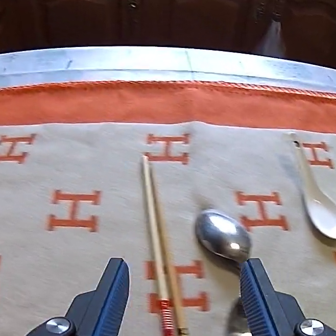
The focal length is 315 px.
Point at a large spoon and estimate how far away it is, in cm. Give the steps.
Location: (223, 236)
Endpoints: (195, 222), (250, 249)
Apparent size = √((250 - 195)² + (249 - 222)²) = 61 px
True size ≈ 5.3 cm
Distance = focal length · true size / apparent size = 315 · 5.3 / 61 = 27.4 cm
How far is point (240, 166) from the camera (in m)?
0.32
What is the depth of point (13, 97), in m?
0.37
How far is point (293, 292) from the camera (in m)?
0.24
